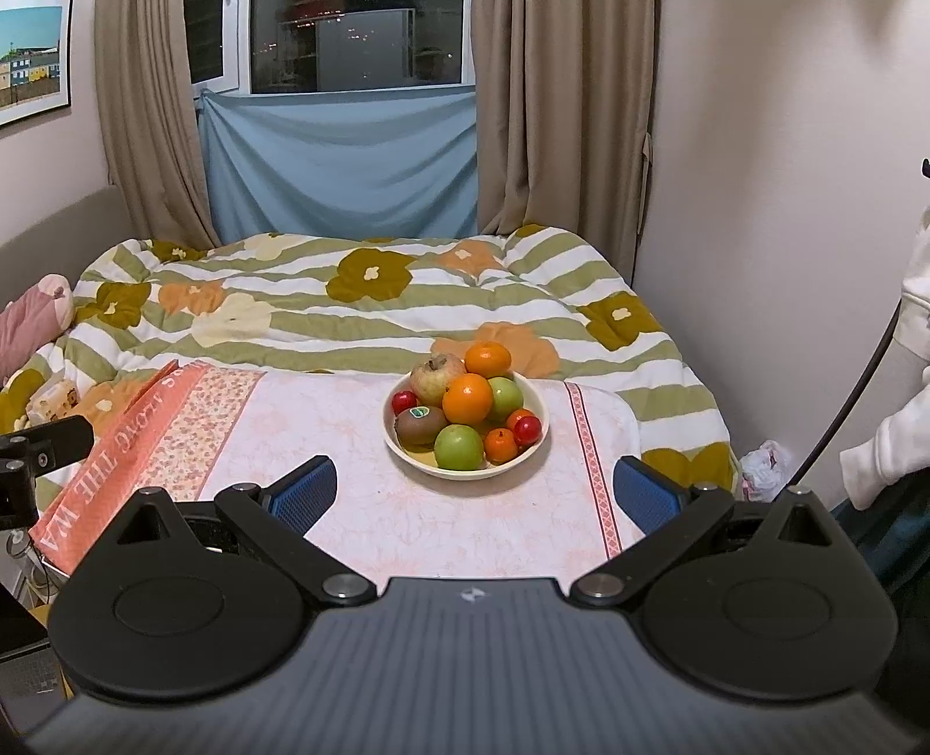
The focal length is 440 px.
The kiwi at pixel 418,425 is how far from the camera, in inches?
18.7 inches.
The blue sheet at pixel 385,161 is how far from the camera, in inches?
60.4 inches.
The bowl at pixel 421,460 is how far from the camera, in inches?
18.7 inches.
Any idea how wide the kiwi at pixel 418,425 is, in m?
0.057 meters.
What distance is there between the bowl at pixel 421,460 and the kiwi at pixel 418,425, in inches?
1.5 inches.
